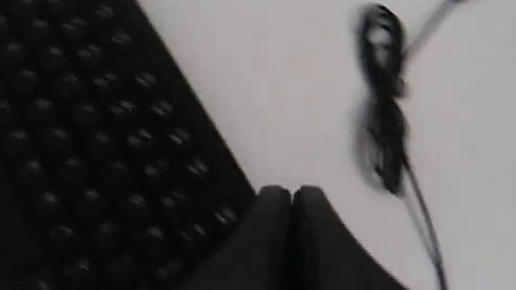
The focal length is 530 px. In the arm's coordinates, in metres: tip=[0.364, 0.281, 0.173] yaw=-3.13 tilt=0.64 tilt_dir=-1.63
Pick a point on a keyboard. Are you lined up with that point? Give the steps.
Keyboard: at (91, 184)
Spot straight below the gripper: (260, 253)
Error right in the image ≈ -0.091 m
Error up in the image ≈ 0.034 m
Image right, in the arm's axes = (cos(yaw), sin(yaw)) = (cos(-3.13), sin(-3.13)) = (-1.000, -0.012)
Image up, in the arm's axes = (-sin(yaw), cos(yaw)) = (0.012, -1.000)
Move = error right × image right + error up × image up = -0.091 × (-1.000, -0.012) + 0.034 × (0.012, -1.000) = (0.091, -0.033) m
New position = tip + move = (0.364, 0.281) + (0.091, -0.033) = (0.455, 0.248) m
Length of the move = √(0.091² + (-0.033)²) = 0.097 m
Lined up (within 0.02 m)? 0.097 ≥ 0.02, so no
